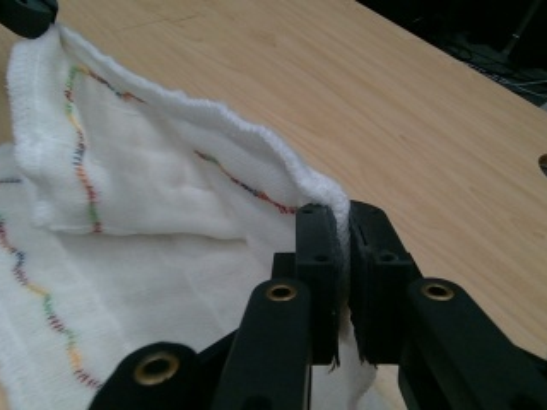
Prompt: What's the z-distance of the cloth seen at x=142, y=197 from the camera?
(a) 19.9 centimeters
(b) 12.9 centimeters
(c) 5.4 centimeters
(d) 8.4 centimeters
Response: (a)

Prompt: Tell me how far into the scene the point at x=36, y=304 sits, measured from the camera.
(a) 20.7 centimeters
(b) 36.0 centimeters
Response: (a)

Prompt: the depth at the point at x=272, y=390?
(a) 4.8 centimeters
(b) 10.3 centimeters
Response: (a)

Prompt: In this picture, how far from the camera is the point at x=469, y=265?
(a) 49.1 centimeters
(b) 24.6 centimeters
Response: (b)

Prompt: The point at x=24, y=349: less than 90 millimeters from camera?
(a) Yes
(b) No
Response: (b)

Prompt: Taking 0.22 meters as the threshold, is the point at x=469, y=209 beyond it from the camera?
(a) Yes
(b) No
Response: (a)

